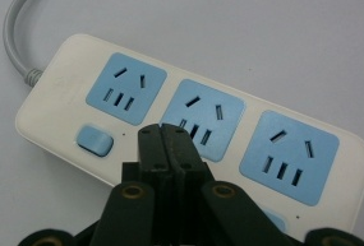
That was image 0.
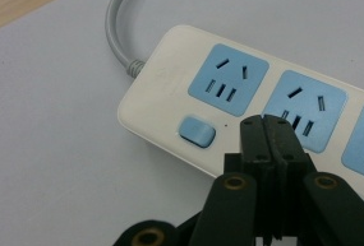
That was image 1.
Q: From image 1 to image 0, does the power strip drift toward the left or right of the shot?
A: left
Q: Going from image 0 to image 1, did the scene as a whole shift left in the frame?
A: no
